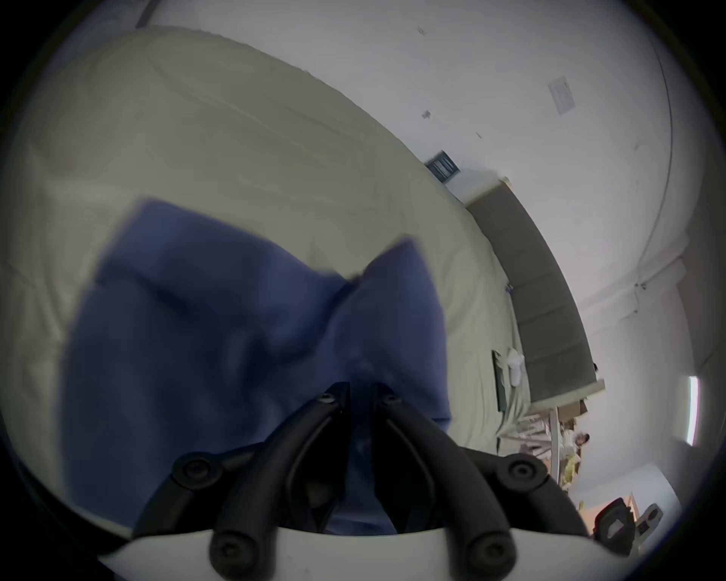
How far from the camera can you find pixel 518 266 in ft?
2.628

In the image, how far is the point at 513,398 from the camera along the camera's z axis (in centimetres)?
49.1

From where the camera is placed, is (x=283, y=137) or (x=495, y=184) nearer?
(x=283, y=137)

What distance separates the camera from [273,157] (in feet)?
0.647

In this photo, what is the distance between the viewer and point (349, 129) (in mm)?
391

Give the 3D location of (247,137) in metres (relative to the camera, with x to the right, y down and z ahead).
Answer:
(-0.131, -0.175, 0.179)

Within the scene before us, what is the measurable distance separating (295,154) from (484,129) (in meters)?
1.140

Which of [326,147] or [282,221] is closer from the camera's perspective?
[282,221]

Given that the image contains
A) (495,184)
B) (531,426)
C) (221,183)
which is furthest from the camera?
(495,184)

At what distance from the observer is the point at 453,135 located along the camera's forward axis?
0.859 metres

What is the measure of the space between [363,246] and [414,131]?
0.997 meters

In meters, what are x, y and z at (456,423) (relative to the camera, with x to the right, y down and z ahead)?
(0.136, 0.193, 0.256)

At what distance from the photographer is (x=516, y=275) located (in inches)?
31.28

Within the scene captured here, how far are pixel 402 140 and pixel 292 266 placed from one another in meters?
1.085

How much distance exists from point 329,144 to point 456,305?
0.371 m

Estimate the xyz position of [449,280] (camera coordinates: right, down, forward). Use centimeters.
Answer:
(17.7, -2.3, 41.7)

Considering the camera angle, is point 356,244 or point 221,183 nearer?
point 221,183

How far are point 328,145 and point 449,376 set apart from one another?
40.3 cm

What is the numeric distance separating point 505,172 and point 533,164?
0.740 feet

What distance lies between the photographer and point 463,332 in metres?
0.375

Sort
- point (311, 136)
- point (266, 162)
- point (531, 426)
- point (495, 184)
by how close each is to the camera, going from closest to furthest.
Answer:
point (266, 162), point (311, 136), point (531, 426), point (495, 184)

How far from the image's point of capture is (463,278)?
48.3 centimetres

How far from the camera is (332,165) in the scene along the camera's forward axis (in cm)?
27.4
